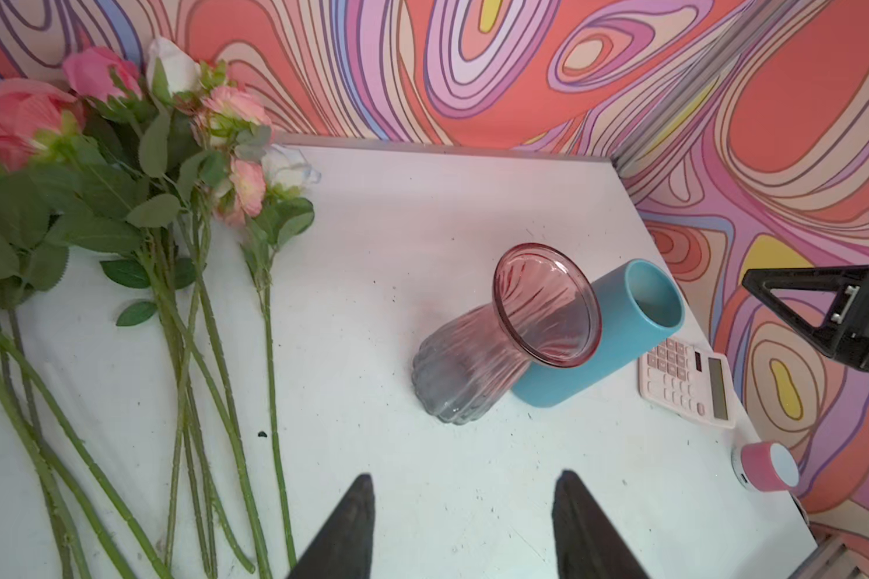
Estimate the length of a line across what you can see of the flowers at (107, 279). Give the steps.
Actual span ≈ 40.0 cm
Edges: (107, 48), (107, 552)
Span in pixels = 552 - 48 = 504 px
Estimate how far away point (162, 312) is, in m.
0.37
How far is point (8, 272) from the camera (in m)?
0.32
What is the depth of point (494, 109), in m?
0.67
